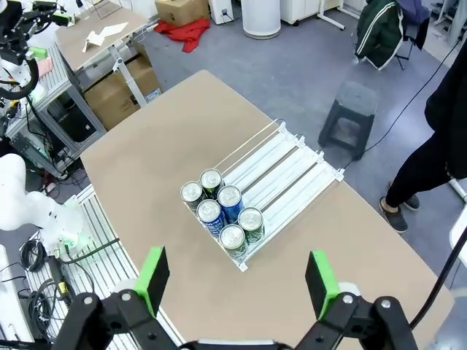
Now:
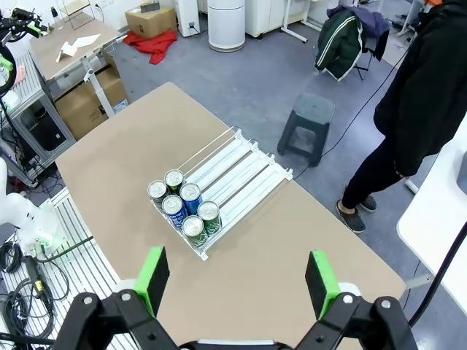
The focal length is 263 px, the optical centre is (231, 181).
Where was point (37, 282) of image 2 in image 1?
[60, 284]
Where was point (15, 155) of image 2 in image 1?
[44, 147]
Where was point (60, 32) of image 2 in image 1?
[86, 22]
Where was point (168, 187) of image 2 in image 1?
[204, 189]
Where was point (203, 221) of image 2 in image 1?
[244, 230]
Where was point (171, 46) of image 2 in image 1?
[204, 33]
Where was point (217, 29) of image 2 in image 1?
[252, 16]
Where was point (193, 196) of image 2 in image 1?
[232, 201]
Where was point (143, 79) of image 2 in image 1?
[176, 68]
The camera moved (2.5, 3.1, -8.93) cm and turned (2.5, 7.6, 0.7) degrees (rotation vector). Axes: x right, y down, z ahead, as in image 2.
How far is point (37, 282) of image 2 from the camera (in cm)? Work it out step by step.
Same point in image 1: (60, 284)
Lens distortion: too large to triangulate
Estimated depth ≈ 72.7 cm
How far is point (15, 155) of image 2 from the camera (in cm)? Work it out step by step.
Same point in image 1: (44, 147)
Lens distortion: too large to triangulate
Estimated depth ≈ 173.7 cm
